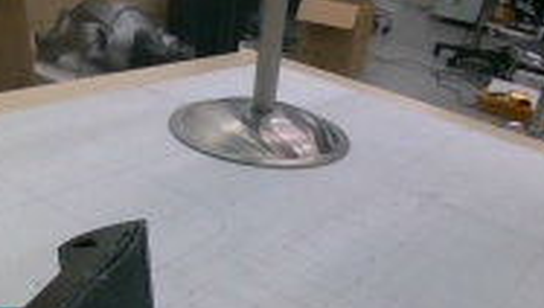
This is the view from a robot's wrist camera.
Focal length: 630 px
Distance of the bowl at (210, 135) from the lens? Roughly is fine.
I'd estimate 50 cm.
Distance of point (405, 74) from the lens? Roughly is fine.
I'd estimate 327 cm.
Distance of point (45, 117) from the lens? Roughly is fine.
I'd estimate 50 cm.
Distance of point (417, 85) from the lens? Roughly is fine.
I'd estimate 311 cm.
